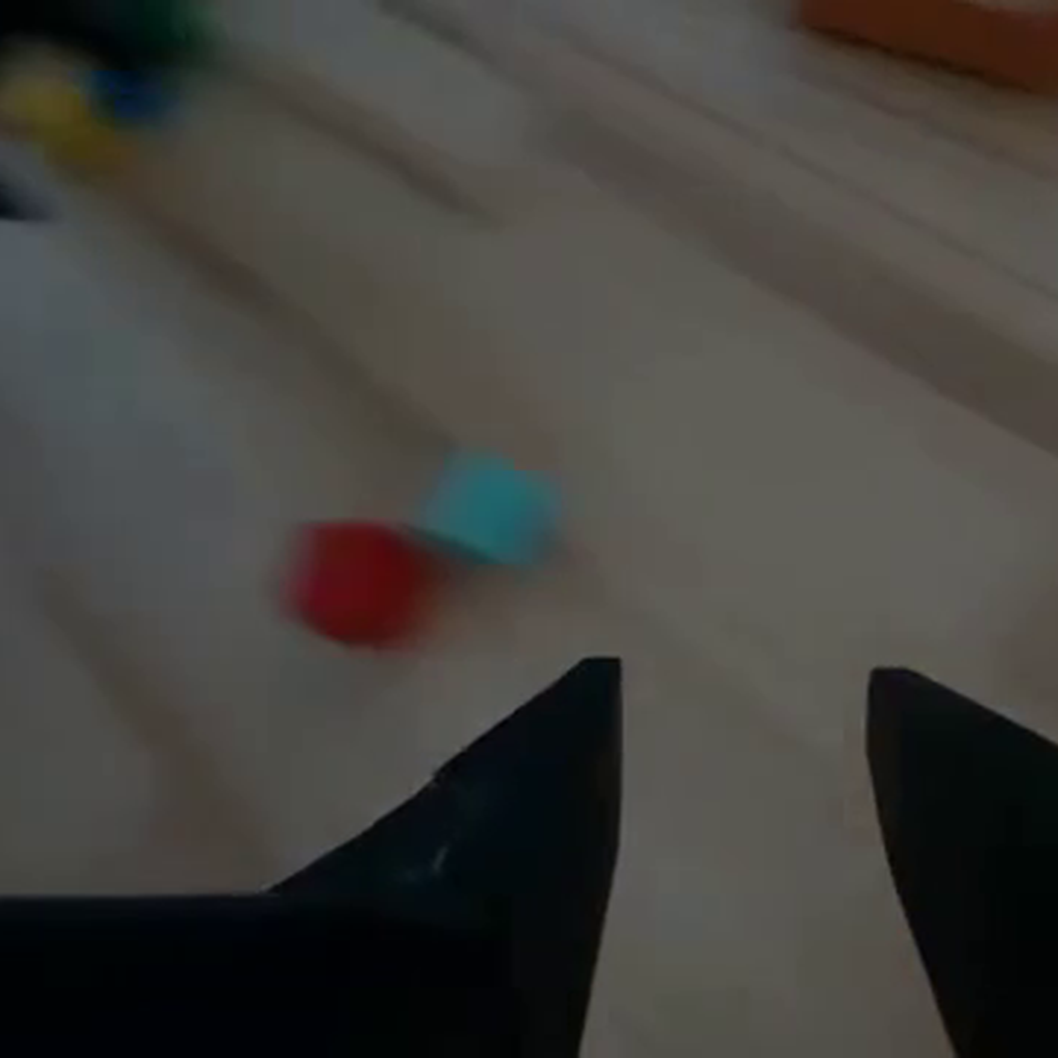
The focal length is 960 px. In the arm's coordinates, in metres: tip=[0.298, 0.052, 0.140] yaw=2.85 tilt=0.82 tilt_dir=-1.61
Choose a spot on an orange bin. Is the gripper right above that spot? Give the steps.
Orange bin: pixel (1038, 45)
Going straight down, the gripper lands at: (860, 851)
Gap right in the picture ≈ 0.080 m
Gap up in the picture ≈ 0.255 m
Picture right, in the arm's axes = (cos(yaw), sin(yaw)) = (cos(2.85), sin(2.85)) = (-0.958, 0.287)
Picture up, in the arm's axes = (-sin(yaw), cos(yaw)) = (-0.287, -0.958)
Move = gap right * picture right + gap up * picture up = 0.080 * (-0.958, 0.287) + 0.255 * (-0.287, -0.958) = (-0.150, -0.221) m
Target = tip + move = (0.298, 0.052) + (-0.150, -0.221) = (0.148, -0.169) m
Length of the move = sqrt((-0.150)^2 + (-0.221)^2) = 0.267 m
Lined up (within 0.02 m)? 0.267 >= 0.02, so no
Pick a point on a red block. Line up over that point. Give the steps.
Red block: pixel (365, 568)
Going straight down, the gripper lands at: (860, 851)
Gap right in the picture ≈ -0.136 m
Gap up in the picture ≈ 0.079 m
Picture right, in the arm's axes = (cos(yaw), sin(yaw)) = (cos(2.85), sin(2.85)) = (-0.958, 0.287)
Picture up, in the arm's axes = (-sin(yaw), cos(yaw)) = (-0.287, -0.958)
Move = gap right * picture right + gap up * picture up = -0.136 * (-0.958, 0.287) + 0.079 * (-0.287, -0.958) = (0.108, -0.115) m
Target = tip + move = (0.298, 0.052) + (0.108, -0.115) = (0.406, -0.063) m
Length of the move = sqrt(0.108^2 + (-0.115)^2) = 0.158 m
Lined up already (within 0.02 m)? 0.158 >= 0.02, so no
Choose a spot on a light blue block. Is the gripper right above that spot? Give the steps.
Light blue block: pixel (489, 515)
Going straight down, the gripper lands at: (860, 851)
Gap right in the picture ≈ -0.105 m
Gap up in the picture ≈ 0.101 m
Picture right, in the arm's axes = (cos(yaw), sin(yaw)) = (cos(2.85), sin(2.85)) = (-0.958, 0.287)
Picture up, in the arm's axes = (-sin(yaw), cos(yaw)) = (-0.287, -0.958)
Move = gap right * picture right + gap up * picture up = -0.105 * (-0.958, 0.287) + 0.101 * (-0.287, -0.958) = (0.072, -0.127) m
Target = tip + move = (0.298, 0.052) + (0.072, -0.127) = (0.370, -0.075) m
Length of the move = sqrt(0.072^2 + (-0.127)^2) = 0.146 m
Lined up (within 0.02 m)? 0.146 >= 0.02, so no
